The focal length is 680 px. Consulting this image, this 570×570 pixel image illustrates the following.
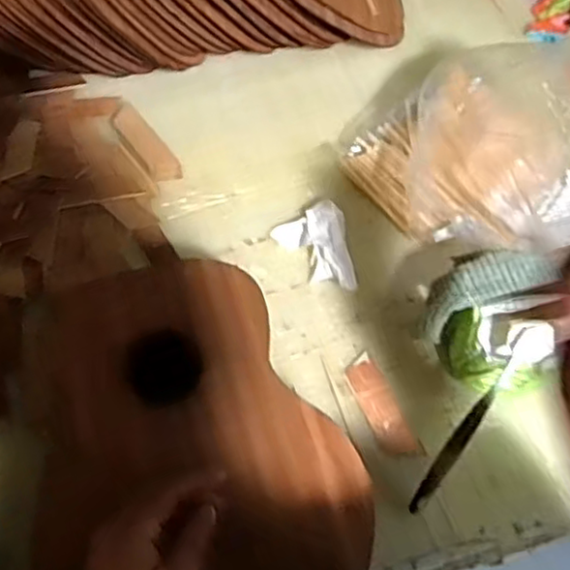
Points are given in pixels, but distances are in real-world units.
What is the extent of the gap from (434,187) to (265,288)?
0.693 feet

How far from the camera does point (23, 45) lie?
0.700m

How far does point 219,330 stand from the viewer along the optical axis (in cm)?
57.1

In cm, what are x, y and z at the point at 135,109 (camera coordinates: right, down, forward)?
(-17.6, -20.6, 77.5)

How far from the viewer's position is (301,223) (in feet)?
2.443

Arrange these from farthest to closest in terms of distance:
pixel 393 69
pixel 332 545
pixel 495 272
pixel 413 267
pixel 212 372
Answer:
pixel 393 69 → pixel 413 267 → pixel 495 272 → pixel 212 372 → pixel 332 545

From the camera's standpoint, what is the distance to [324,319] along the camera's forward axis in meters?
0.697

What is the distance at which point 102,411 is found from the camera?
21.12 inches

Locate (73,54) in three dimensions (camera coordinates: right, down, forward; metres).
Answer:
(-0.234, -0.255, 0.715)

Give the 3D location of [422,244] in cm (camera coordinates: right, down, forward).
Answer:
(14.2, -4.4, 75.0)

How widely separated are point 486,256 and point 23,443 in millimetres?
457

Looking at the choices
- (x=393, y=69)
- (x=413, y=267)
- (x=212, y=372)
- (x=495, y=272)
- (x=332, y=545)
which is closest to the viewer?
(x=332, y=545)

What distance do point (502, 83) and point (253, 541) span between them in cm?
54.7

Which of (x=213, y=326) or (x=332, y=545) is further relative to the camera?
(x=213, y=326)

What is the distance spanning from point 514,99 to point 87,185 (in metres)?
0.471

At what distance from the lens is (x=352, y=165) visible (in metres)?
0.768

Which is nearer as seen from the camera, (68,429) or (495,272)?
(68,429)

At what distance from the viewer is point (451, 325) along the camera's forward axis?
2.178 ft

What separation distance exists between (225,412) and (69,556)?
153mm

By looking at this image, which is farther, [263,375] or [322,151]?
[322,151]

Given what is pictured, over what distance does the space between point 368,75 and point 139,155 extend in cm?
31.6

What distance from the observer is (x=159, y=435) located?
0.538 meters

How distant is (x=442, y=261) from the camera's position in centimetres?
75.0
